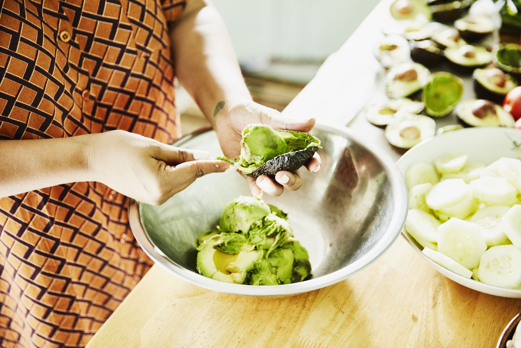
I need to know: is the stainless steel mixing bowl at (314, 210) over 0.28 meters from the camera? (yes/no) yes
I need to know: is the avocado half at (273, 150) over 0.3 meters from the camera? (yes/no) yes
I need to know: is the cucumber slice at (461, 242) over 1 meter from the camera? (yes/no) no
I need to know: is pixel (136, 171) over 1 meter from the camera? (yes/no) no
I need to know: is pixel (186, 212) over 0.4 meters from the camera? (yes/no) yes
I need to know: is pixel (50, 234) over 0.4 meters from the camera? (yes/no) yes
